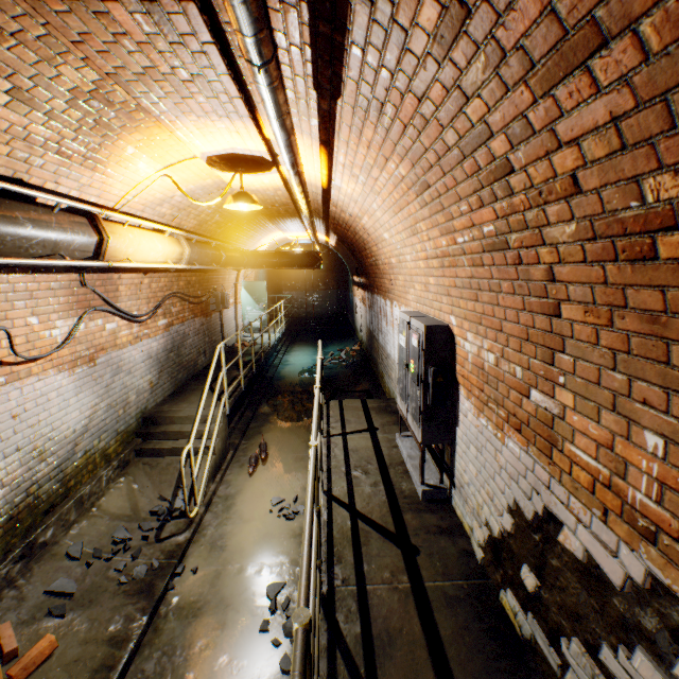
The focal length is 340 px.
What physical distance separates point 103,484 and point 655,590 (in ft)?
19.1

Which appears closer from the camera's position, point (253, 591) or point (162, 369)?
point (253, 591)

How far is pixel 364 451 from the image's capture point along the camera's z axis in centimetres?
472

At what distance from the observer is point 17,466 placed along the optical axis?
358 cm

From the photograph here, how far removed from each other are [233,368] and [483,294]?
7.54m

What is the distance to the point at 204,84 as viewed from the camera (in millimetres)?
2361

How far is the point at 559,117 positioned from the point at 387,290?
5.41 meters

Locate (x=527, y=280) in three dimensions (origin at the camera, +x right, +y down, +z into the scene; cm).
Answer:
(104, -33, 187)

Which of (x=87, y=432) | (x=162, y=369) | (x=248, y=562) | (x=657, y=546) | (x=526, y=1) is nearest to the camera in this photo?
(x=526, y=1)

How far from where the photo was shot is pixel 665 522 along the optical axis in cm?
127

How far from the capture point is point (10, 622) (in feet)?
10.00

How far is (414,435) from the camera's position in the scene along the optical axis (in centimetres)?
393

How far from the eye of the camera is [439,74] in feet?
4.91

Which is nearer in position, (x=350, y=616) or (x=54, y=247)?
(x=350, y=616)

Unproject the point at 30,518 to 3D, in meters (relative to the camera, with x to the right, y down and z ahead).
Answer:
(-3.39, 1.96, 3.73)

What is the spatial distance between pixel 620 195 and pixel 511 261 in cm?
83

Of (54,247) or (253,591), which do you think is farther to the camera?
(253,591)

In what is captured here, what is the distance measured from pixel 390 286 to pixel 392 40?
4.68m

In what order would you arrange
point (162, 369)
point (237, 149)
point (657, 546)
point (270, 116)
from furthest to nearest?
point (162, 369) → point (237, 149) → point (270, 116) → point (657, 546)

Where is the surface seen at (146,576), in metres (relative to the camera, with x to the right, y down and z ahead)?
(-2.15, 2.65, 3.80)

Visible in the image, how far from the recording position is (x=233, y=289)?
39.0 ft

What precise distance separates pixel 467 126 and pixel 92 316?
511cm

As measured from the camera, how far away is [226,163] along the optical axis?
4090 millimetres
